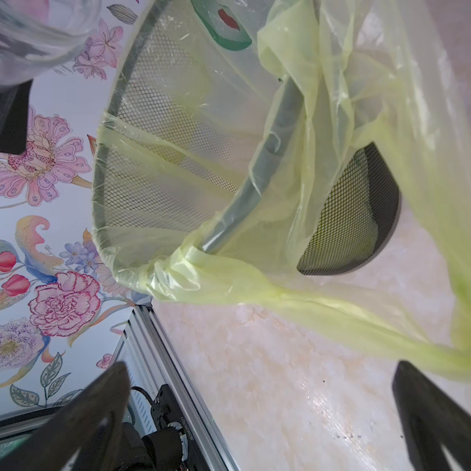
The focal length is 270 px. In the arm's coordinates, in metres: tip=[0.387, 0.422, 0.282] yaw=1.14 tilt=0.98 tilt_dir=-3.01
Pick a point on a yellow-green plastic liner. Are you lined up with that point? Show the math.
Yellow-green plastic liner: at (341, 314)
Where the gripper would land if lowered vertically: (413, 344)
Gap right in the picture ≈ 0.011 m (measured in the arm's xy plane; from this camera angle, the point appears left of the landing spot)
Gap up in the picture ≈ 0.022 m
Picture right, in the arm's axes = (cos(yaw), sin(yaw)) = (cos(1.14), sin(1.14)) = (0.418, 0.909)
Picture up, in the arm's axes = (-sin(yaw), cos(yaw)) = (-0.909, 0.418)
Move = gap right * picture right + gap up * picture up = 0.011 * (0.418, 0.909) + 0.022 * (-0.909, 0.418) = (-0.015, 0.019) m
Goal = tip + move = (0.387, 0.422) + (-0.015, 0.019) = (0.372, 0.441) m
Distance to move = sqrt((-0.015)^2 + 0.019^2) = 0.024 m
Lined up (within 0.02 m)? 0.024 >= 0.02, so no
